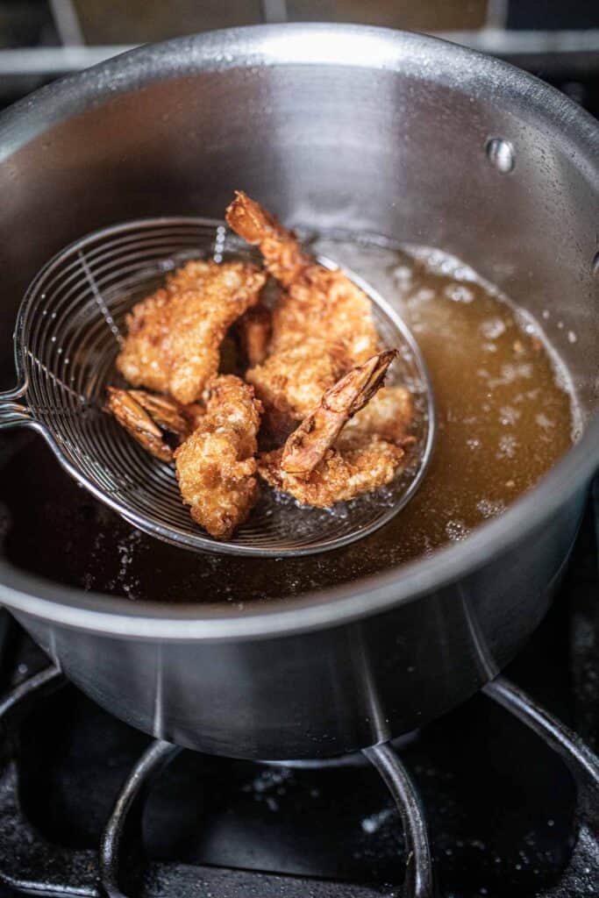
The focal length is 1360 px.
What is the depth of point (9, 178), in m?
0.46
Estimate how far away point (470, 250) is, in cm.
51.7
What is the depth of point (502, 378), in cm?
49.2
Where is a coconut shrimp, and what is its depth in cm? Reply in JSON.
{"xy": [302, 319], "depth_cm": 48.8}
